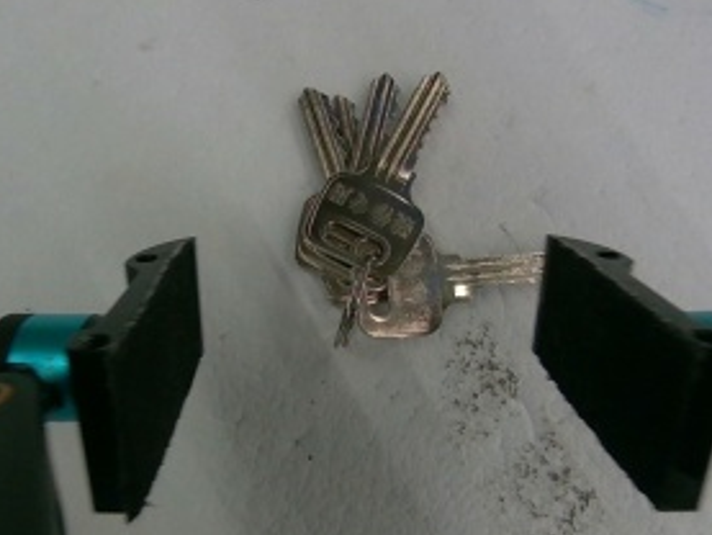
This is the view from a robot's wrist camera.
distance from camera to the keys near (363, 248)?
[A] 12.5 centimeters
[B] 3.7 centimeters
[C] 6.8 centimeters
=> A
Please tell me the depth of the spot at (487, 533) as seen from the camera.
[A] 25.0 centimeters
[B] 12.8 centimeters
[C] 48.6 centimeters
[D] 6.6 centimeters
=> B
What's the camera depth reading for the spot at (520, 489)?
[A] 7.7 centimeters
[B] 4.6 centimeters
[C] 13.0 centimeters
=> C
